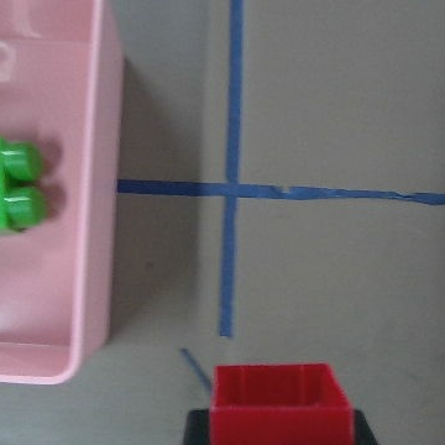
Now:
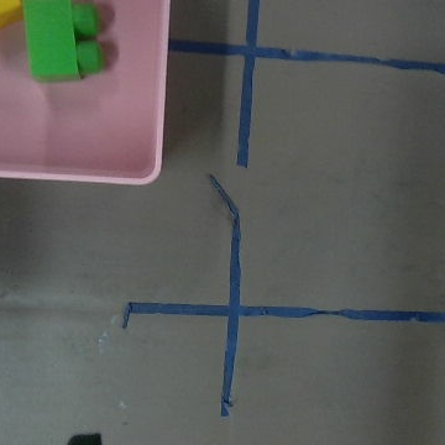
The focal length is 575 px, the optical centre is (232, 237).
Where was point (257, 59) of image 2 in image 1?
[240, 200]
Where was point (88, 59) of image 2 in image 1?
[20, 210]
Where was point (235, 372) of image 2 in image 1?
out of view
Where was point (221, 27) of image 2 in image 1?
[193, 163]
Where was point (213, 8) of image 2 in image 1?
[184, 141]
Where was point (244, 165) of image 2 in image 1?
[227, 335]
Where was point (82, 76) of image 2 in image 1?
[18, 228]
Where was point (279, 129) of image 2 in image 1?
[273, 287]
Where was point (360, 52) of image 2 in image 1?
[375, 186]
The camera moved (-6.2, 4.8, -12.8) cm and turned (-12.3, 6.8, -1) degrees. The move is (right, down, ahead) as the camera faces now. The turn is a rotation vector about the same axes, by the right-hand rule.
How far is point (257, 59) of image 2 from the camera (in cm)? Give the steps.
In image 1: (240, 200)
Lens distortion: small
Without the rotation = (240, 200) rotated by (12.3, -6.8, 1) degrees = (172, 71)
Parallax in x = 172 − 257 = -85 px
Pixels from centre = 172 − 232 = -60 px
Depth = (focal length × move right − pixels from centre × move ahead) ÷ parallax = (575 × (-6.2) − (-60) × (-12.8)) ÷ (-85) = (-3565 − 768) ÷ (-85) = -4333 ÷ (-85) = 51.0 cm
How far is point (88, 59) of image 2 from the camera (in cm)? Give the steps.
In image 1: (20, 210)
Lens distortion: small
Without the rotation = (20, 210) rotated by (12.3, -6.8, 1) degrees = (-69, 73)
Parallax in x = -69 − 88 = -157 px
Pixels from centre = -69 − 232 = -301 px
Depth = (focal length × move right − pixels from centre × move ahead) ÷ parallax = (575 × (-6.2) − (-301) × (-12.8)) ÷ (-157) = (-3565 − 3852.8) ÷ (-157) = -7417.8 ÷ (-157) = 47.2 cm
